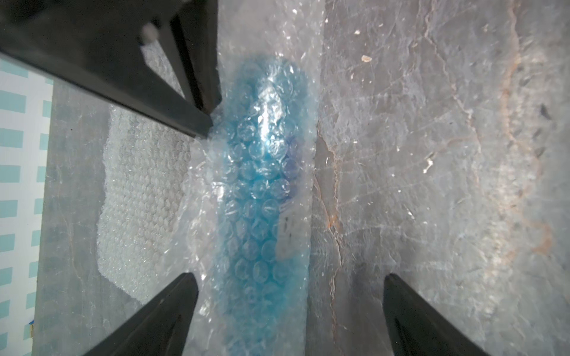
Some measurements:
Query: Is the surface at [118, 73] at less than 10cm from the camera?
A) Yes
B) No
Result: A)
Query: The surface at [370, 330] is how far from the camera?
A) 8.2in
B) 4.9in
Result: B)
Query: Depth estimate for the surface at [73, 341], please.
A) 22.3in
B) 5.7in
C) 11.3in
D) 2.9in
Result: C)
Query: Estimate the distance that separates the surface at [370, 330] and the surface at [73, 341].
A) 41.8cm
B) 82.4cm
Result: A)
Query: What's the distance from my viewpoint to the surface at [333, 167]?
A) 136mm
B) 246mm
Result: A)
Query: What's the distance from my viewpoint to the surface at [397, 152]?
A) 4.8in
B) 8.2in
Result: A)
